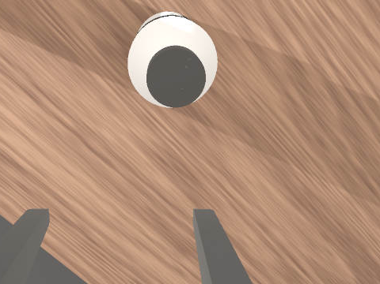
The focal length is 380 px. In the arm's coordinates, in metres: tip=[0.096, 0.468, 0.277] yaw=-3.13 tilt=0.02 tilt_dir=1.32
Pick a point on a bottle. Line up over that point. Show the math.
Bottle: at (172, 64)
Where the gripper would land: (143, 74)
Gap right in the picture ≈ 0.018 m
Gap up in the picture ≈ 0.033 m
Picture right, in the arm's axes = (cos(yaw), sin(yaw)) = (cos(-3.13), sin(-3.13)) = (-1.000, -0.012)
Picture up, in the arm's axes = (-sin(yaw), cos(yaw)) = (0.012, -1.000)
Move = gap right * picture right + gap up * picture up = 0.018 * (-1.000, -0.012) + 0.033 * (0.012, -1.000) = (-0.018, -0.033) m
Goal = tip + move = (0.096, 0.468) + (-0.018, -0.033) = (0.078, 0.435) m
Distance to move = sqrt((-0.018)^2 + (-0.033)^2) = 0.038 m
Lined up already (within 0.02 m)? 0.038 >= 0.02, so no
